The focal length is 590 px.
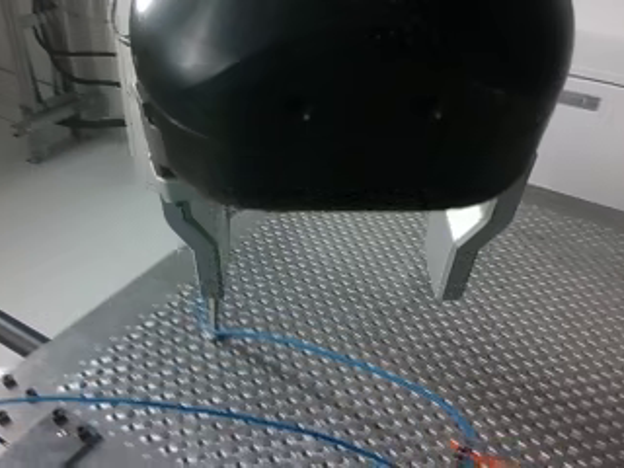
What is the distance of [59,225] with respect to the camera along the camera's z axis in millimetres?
1872

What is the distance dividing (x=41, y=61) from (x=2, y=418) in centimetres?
199.9

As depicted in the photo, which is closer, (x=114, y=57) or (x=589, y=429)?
(x=589, y=429)

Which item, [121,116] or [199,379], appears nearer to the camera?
[199,379]

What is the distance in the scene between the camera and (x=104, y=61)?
2167 millimetres

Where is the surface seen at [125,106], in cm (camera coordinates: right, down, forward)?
(-61.3, -42.0, 193.8)

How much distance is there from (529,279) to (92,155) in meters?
1.922

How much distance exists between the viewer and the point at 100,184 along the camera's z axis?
6.861 ft

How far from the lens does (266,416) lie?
528 mm

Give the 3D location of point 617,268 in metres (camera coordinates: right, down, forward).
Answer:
(0.372, 0.042, 0.745)

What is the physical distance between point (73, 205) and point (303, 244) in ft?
4.794

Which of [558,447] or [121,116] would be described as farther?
[121,116]

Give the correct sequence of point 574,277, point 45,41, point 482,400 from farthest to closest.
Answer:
point 45,41 > point 574,277 > point 482,400

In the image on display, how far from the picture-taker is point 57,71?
85.86 inches

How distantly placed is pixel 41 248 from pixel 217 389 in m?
1.424

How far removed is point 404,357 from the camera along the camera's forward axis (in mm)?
598

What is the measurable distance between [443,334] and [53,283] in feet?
4.384

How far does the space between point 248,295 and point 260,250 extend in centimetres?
8.4

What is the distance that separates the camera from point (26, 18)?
6.604 feet

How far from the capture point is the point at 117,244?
1.811 meters

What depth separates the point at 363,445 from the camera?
20.13 inches

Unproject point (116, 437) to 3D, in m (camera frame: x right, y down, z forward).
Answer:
(-0.168, 0.174, 0.498)

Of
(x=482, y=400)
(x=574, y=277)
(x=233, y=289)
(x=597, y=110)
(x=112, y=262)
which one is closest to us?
(x=482, y=400)
